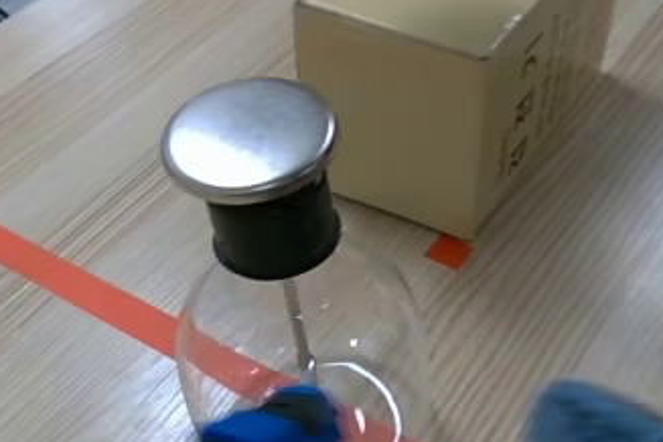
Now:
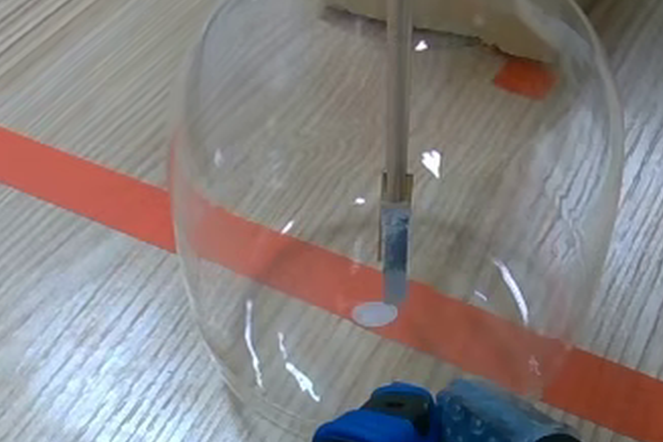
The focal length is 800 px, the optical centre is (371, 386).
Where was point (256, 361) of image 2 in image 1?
out of view
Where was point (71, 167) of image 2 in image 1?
[143, 309]
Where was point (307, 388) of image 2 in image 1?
out of view
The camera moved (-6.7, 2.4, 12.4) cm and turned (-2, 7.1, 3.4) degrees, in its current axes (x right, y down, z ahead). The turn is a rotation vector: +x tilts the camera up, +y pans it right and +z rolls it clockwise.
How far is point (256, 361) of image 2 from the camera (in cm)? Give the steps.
In image 1: out of view, so can't triangulate
Depth by eye ≈ 20.1 cm
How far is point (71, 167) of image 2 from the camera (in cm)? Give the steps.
In image 1: (143, 309)
Lens distortion: small
With the camera's turn undone = (143, 309) rotated by (2, -7.1, -3.4) degrees = (25, 294)
Parallax in y = 294 − 167 = 127 px
Pixels from centre = 294 − 386 = -92 px
Depth = (focal length × move down − pixels from centre × move ahead) ÷ parallax = (800 × 2.4 − (-92) × 12.4) ÷ 127 = (1920 − (-1140.8)) ÷ 127 = 3060.8 ÷ 127 = 24.1 cm
